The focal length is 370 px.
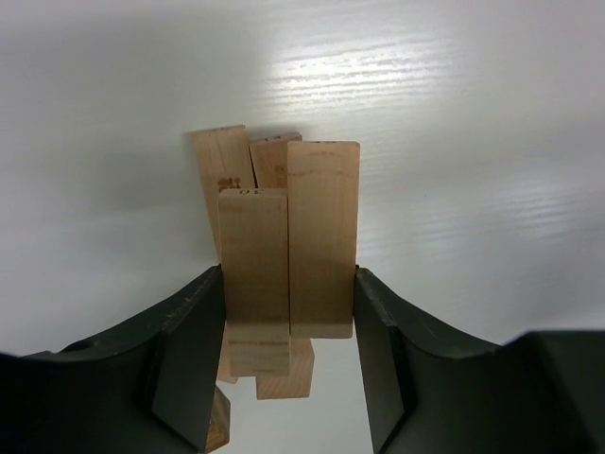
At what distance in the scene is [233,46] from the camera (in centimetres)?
16.4

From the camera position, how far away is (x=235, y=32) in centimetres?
16.2

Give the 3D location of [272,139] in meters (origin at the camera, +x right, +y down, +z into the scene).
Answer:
(-0.015, -0.041, 0.172)

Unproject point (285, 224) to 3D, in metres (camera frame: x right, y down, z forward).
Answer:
(-0.008, -0.001, 0.134)

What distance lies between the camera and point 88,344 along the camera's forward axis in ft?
0.237

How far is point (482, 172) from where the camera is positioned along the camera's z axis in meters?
0.207

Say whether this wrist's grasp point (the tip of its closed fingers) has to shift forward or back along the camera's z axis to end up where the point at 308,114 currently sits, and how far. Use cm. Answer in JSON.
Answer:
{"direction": "forward", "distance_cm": 3.1}

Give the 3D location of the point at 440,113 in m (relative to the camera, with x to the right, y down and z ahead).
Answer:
(0.070, -0.059, 0.191)

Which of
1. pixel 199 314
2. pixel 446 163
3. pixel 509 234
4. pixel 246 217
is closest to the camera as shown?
pixel 199 314

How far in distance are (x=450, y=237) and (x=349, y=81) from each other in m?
0.108

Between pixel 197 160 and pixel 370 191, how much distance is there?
9.0 centimetres

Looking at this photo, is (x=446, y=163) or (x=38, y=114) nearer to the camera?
(x=38, y=114)

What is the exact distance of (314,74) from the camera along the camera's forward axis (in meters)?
0.174

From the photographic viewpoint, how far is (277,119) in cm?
17.9

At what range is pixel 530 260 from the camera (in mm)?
235

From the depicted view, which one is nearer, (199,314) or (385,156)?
(199,314)

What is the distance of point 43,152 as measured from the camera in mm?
167

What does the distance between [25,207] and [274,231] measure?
0.128 m

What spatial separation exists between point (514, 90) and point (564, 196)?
0.077m

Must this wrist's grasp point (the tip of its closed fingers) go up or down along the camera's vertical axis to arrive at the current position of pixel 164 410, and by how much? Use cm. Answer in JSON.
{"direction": "down", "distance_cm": 2.2}

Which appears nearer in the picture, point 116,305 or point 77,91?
point 77,91

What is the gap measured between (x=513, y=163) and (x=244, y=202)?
16.2cm

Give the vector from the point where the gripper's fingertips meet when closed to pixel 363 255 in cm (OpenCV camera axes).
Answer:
(4.0, -0.2, 6.4)

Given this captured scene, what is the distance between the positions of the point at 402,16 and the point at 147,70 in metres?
0.118

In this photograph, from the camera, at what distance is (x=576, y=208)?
0.227 m

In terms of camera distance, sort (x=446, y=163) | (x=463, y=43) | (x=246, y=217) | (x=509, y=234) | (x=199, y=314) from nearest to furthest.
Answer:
(x=199, y=314) < (x=246, y=217) < (x=463, y=43) < (x=446, y=163) < (x=509, y=234)

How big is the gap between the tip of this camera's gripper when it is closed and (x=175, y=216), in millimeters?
75
